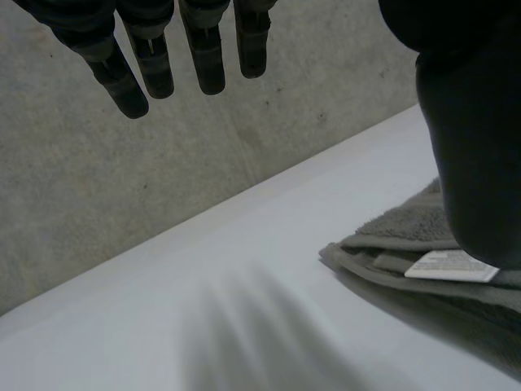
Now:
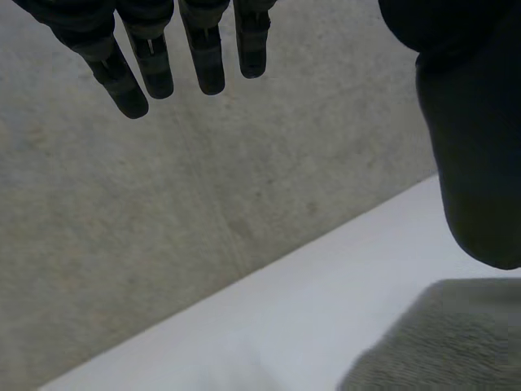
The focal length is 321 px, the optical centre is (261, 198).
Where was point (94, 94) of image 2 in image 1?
out of view
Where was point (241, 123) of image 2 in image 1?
hidden
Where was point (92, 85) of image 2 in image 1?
out of view
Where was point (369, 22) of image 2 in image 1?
out of view
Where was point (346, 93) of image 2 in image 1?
out of view
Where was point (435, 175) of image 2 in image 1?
hidden
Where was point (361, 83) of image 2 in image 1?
out of view
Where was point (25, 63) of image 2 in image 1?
out of view
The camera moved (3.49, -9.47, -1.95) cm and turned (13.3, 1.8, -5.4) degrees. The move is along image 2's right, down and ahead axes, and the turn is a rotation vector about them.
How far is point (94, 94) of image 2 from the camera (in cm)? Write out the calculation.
Match in image 1: out of view, so can't triangulate
Depth by eye ≈ 59.7 cm
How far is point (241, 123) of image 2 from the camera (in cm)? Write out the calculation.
Match in image 1: hidden, so can't triangulate
Depth by eye ≈ 69.8 cm
